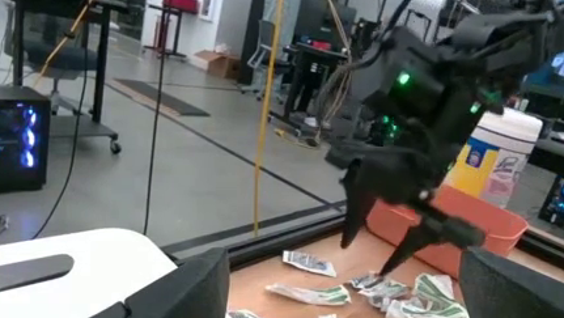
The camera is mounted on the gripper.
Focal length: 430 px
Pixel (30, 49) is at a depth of 8.1 ft.
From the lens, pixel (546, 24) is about 1.2 ft away.
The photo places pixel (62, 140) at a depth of 8.4 ft.
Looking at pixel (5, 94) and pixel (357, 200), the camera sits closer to pixel (357, 200).
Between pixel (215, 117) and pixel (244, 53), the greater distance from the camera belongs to pixel (244, 53).
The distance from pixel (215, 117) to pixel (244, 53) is 5.4 ft.
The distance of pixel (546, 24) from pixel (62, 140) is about 8.7 ft.
